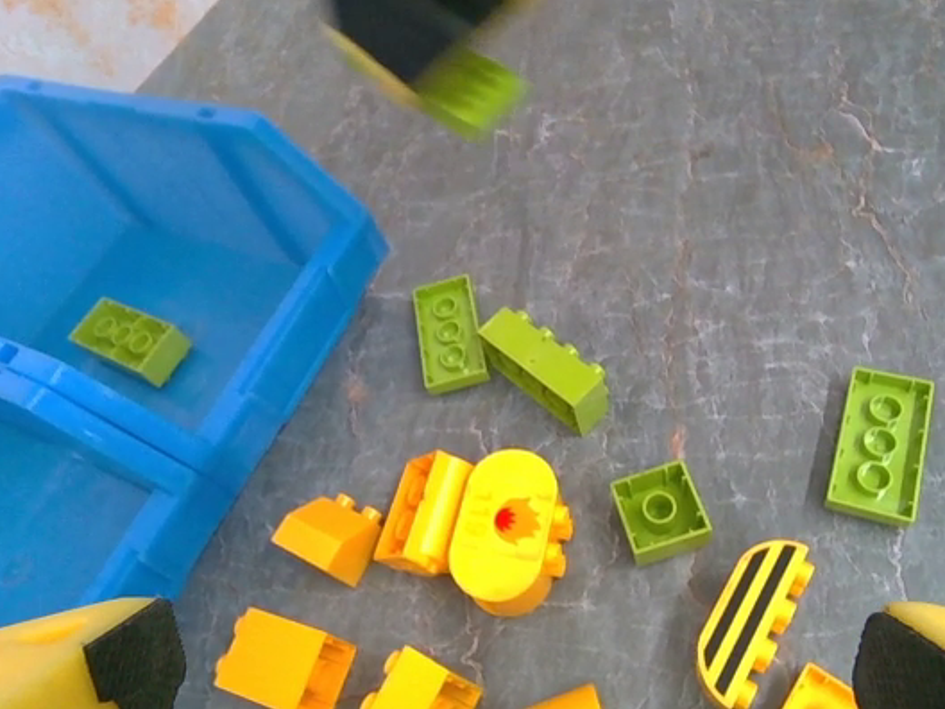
1. If a plate must go to the right of both the small orange lego near column 333, row 538 and the green brick near column 879, row 462 in the image, which one must it go beside, the green brick near column 879, row 462 or the small orange lego near column 333, row 538? Answer in JSON.
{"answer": "the green brick"}
2. Would pushing the small orange lego near column 333, row 538 toward the gripper mean moving it rightward in the camera's view? Answer in JSON.
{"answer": "yes"}
